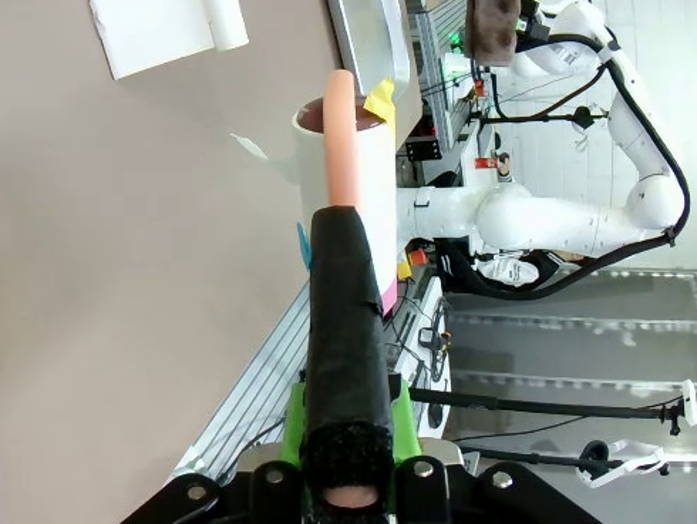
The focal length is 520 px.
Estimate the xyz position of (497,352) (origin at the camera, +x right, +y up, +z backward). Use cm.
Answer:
(112.0, -67.6, -373.6)

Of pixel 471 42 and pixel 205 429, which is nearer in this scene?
pixel 205 429

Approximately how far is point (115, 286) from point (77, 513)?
0.624 ft

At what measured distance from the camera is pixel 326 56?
70.8 cm

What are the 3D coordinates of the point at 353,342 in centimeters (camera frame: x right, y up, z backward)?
(0.1, -1.9, -12.2)

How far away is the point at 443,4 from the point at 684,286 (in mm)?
3228

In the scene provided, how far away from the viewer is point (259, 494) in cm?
9.1

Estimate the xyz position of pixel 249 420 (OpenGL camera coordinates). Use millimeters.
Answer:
(-110, -181, -560)

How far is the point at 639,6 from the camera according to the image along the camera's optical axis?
2804 mm

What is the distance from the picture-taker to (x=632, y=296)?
3.803 metres

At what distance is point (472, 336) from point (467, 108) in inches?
81.84

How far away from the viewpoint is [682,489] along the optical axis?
2419 mm

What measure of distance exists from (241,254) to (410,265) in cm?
82.3

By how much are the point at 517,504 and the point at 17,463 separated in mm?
348

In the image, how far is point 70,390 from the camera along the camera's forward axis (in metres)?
0.341

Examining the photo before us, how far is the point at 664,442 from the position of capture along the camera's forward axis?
8.841ft

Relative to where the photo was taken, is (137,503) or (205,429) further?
(205,429)

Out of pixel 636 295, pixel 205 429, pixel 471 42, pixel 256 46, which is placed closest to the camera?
pixel 205 429

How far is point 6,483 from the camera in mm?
282

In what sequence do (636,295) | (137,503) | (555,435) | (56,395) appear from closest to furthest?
(56,395) < (137,503) < (555,435) < (636,295)

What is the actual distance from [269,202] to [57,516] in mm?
401

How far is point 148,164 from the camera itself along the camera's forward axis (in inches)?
16.11

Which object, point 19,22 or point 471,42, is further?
point 471,42
